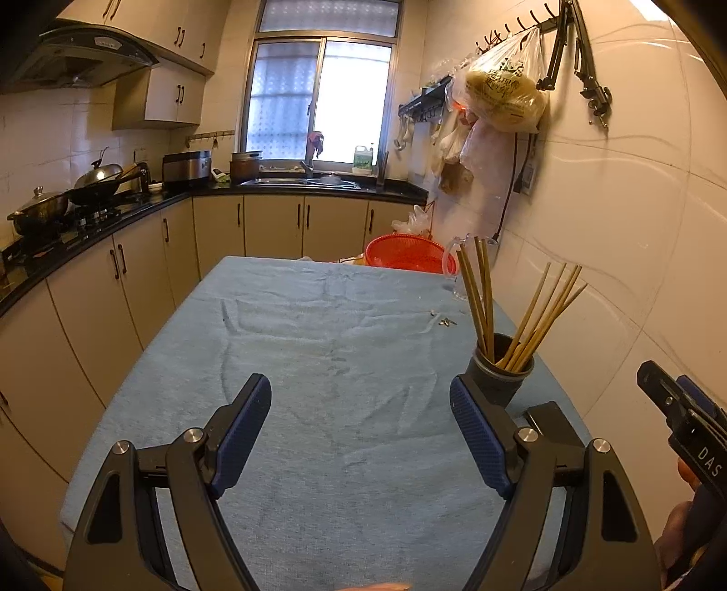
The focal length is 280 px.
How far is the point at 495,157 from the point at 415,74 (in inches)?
61.70

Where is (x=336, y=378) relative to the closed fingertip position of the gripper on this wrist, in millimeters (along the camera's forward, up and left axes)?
(243, -69, 34)

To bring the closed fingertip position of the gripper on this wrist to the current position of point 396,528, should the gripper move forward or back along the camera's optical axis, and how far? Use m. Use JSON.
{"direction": "forward", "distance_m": 0.068}

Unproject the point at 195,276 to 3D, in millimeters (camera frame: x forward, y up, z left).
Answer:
(1597, 175, 1091)

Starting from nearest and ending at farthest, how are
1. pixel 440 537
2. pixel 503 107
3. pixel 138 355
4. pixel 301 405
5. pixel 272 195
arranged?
pixel 440 537 < pixel 301 405 < pixel 503 107 < pixel 138 355 < pixel 272 195

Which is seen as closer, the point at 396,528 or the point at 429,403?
the point at 396,528

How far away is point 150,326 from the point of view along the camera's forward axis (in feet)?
3.59

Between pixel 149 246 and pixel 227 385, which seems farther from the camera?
pixel 149 246

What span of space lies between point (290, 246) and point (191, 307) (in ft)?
3.99

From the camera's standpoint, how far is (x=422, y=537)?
18.9cm

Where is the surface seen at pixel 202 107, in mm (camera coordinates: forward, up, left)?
(1500, 1515, 1226)

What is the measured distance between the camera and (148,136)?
127.2 cm

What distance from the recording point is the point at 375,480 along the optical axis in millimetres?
246

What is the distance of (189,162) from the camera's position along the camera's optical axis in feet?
4.17

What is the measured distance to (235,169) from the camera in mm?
1644

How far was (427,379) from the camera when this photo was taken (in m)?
0.39

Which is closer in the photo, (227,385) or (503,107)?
(227,385)

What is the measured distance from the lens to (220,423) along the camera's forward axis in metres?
0.08

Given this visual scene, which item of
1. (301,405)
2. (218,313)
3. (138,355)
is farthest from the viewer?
(138,355)

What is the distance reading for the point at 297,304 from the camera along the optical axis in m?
0.53

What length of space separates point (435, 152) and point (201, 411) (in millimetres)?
1312

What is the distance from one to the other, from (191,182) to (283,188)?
608mm

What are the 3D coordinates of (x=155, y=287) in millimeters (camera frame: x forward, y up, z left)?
(1133, 80, 1042)

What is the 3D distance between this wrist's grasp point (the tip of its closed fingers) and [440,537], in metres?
0.21

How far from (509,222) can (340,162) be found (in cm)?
160.2

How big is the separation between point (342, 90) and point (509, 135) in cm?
164.4

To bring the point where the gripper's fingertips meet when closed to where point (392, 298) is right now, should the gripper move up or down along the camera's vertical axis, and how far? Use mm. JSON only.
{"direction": "up", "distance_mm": 44}
